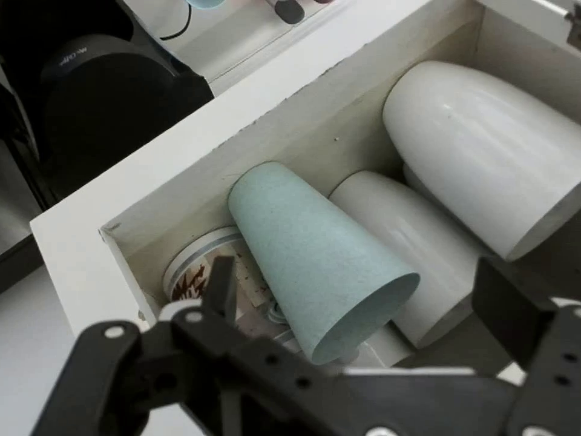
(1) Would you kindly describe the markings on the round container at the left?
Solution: It has dark reddish-brown, branching markings on a pale background.
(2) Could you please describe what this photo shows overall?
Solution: A white open drawer or box holds several tapered cups or vessels lying on their sides, one of them pale blue-green and others white. A round container with dark reddish-brown markings is partly hidden at the left. The black gripper is in the foreground, and a dark object sits outside at the upper left.
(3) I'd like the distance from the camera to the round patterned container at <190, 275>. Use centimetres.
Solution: 32.7 cm
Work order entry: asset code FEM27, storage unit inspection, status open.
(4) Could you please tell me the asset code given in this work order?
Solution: FEM27
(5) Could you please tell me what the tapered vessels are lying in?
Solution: A white open drawer or box
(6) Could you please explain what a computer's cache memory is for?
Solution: It keeps frequently used data close to the processor so that it can be accessed more quickly.
